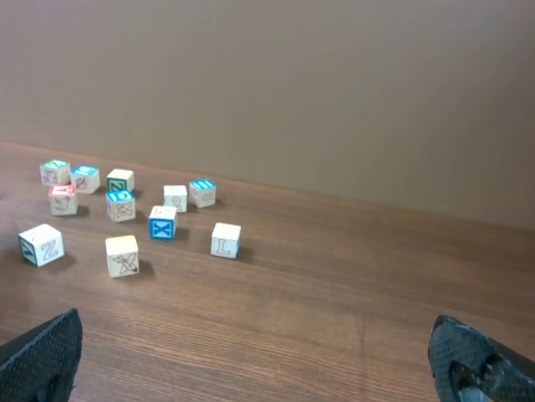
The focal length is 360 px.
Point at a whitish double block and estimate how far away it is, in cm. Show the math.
Location: (40, 240)
Edges: (21, 253), (62, 237)
Size in the image = sqrt((62 - 21)**2 + (253 - 237)**2) = 44 px
True size ~ 4.4 cm
Distance from the camera = focal length * true size / size in the image = 360 * 4.4 / 44 = 36.0 cm
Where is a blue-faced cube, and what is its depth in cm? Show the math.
Location: (162, 218)
Edges: (163, 206), (163, 239)
Size in the image = 239 - 206 = 33 px
True size ~ 4.2 cm
Distance from the camera = focal length * true size / size in the image = 360 * 4.2 / 33 = 45.8 cm
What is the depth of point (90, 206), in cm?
50.0
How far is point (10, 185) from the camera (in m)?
0.523
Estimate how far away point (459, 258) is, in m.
0.494
